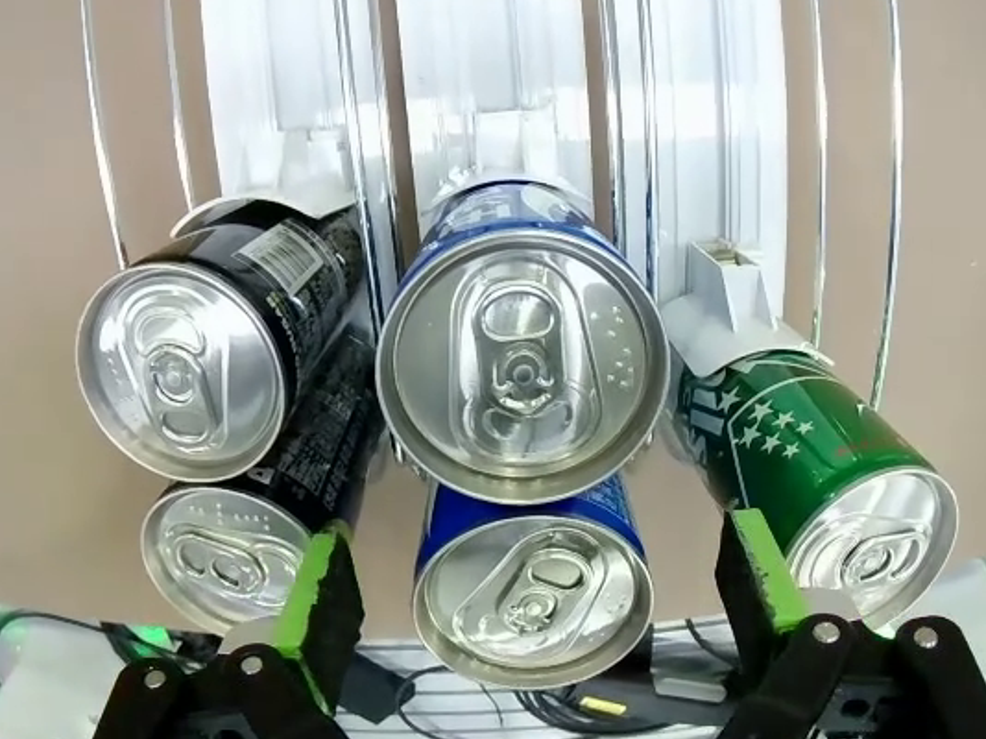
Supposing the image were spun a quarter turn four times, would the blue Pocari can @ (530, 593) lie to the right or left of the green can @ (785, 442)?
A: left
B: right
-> A
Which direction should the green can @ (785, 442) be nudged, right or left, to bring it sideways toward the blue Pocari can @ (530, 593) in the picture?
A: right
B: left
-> B
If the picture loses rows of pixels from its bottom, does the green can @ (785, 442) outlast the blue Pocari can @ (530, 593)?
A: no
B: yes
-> B
